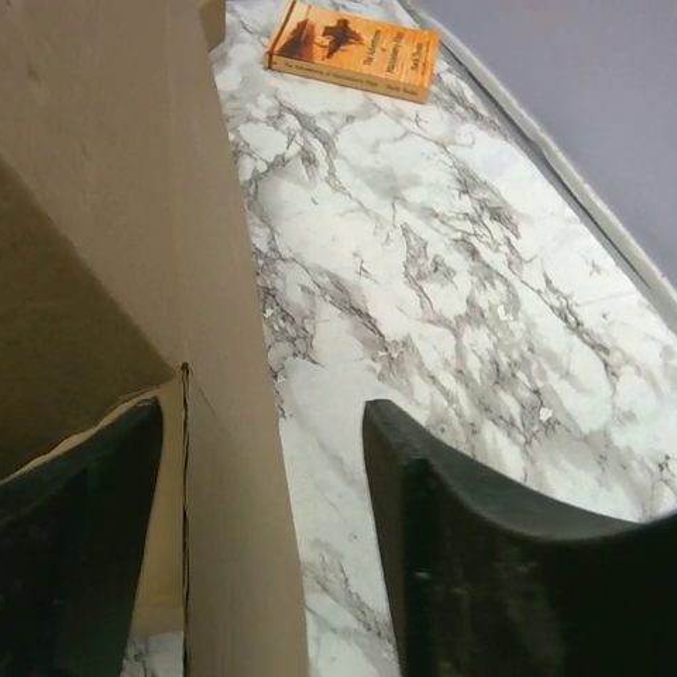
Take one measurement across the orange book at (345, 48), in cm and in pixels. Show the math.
Actual size ≈ 17.4 cm
Edges: (274, 33), (433, 68)
Apparent size = √((433 − 274)² + (68 − 33)²) = 163 px
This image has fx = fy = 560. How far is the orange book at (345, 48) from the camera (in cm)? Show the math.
Distance from the camera = focal length × actual size ÷ apparent size = 560 × 17.4 ÷ 163 = 59.8 cm
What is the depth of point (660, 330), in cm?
43.2
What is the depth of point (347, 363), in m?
0.388
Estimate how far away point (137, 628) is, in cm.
27.5
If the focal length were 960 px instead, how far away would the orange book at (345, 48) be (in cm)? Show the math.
Distance from the camera = focal length × actual size ÷ apparent size = 960 × 17.4 ÷ 163 = 102.5 cm
